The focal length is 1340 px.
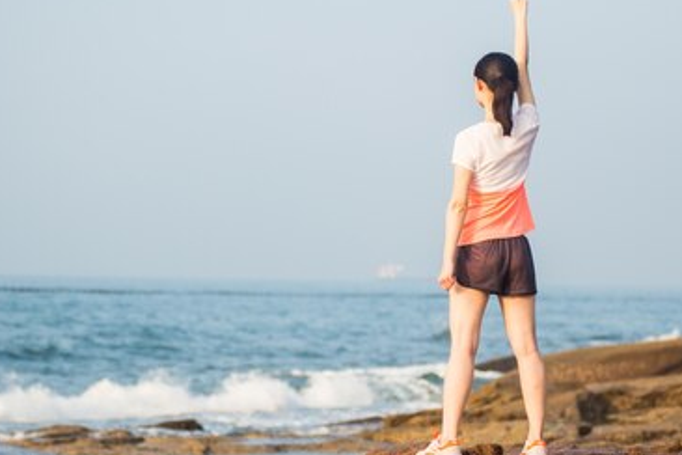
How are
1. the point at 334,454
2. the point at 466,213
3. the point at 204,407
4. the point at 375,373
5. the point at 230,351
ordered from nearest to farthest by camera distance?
1. the point at 466,213
2. the point at 334,454
3. the point at 204,407
4. the point at 375,373
5. the point at 230,351

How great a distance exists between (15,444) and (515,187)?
14.1m

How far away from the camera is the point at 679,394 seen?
1873 cm

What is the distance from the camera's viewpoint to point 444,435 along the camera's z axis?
671 cm

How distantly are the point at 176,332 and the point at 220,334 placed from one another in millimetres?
3552

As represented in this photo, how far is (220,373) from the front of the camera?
1516 inches

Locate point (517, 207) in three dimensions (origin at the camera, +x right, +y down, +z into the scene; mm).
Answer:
(886, -99, 6842)

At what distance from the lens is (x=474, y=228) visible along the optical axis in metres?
6.83

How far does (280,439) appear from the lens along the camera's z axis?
20704 millimetres

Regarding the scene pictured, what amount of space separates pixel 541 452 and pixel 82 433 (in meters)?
14.4

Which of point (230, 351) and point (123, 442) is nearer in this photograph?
point (123, 442)

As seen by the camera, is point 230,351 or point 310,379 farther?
point 230,351

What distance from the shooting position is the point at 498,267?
6.80 meters

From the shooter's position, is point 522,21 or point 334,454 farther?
point 334,454

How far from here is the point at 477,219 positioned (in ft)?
22.4

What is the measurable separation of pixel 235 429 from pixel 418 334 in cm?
4351

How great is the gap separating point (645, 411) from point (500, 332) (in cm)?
4892

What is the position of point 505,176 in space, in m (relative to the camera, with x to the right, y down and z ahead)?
(0.83, -0.26, 6.83)

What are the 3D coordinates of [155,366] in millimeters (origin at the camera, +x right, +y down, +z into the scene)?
(-5512, 4132, 39839)

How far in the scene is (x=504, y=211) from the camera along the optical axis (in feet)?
22.4

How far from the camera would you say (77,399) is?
102ft

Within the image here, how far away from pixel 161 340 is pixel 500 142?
1750 inches

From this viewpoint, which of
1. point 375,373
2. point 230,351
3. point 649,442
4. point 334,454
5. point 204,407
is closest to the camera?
point 649,442
